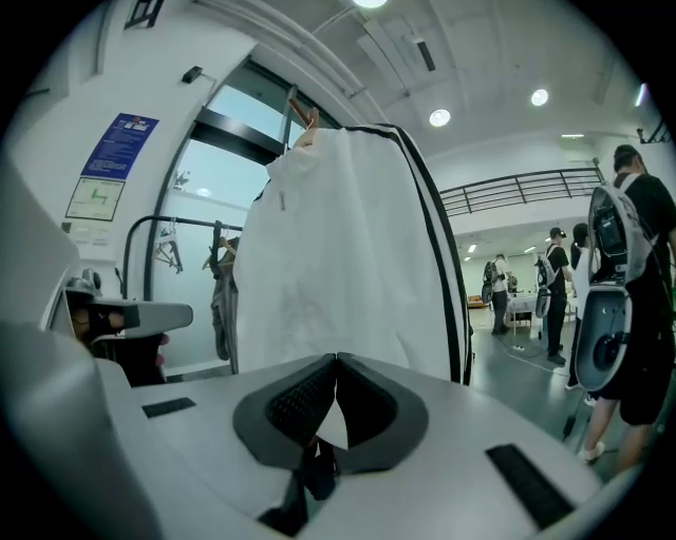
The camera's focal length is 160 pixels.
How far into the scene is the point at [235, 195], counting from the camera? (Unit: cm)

about 114.2 cm

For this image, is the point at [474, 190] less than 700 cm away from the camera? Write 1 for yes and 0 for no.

1

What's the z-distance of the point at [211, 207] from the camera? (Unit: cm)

about 97.8 cm

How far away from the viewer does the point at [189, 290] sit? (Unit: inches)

about 31.5 in

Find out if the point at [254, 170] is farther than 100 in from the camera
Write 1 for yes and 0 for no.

0

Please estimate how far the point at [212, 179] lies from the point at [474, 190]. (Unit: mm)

about 5126 mm

